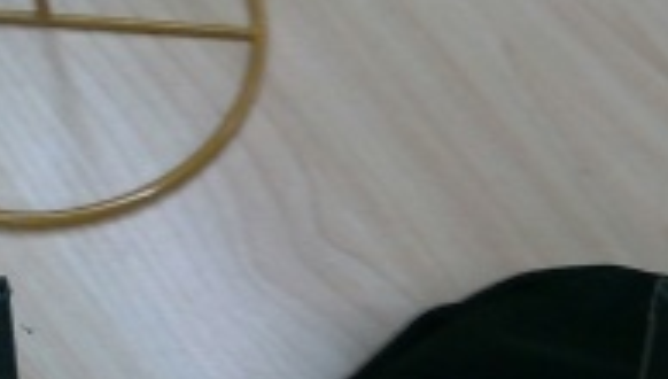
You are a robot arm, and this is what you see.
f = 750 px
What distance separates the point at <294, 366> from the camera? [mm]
Measured from the camera, the point at <294, 366> is 230 mm away.
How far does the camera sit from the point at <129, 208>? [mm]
Along the camera's viewing axis, the point at <129, 208> is 238 mm out.
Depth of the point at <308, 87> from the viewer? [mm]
From where the picture was taken, the point at <308, 87> is about 274 mm away.
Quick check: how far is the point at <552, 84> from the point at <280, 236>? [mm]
The vector from the point at <552, 84> to the point at <280, 236> has a length of 125 mm.
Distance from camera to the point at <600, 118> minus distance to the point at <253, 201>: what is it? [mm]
From the camera, the point at <600, 118> is more distant than the point at <253, 201> by 47 mm.
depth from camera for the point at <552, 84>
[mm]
The picture puts the point at <552, 84> at a depth of 299 mm.
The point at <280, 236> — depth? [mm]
The point at <280, 236> is at a depth of 247 mm.
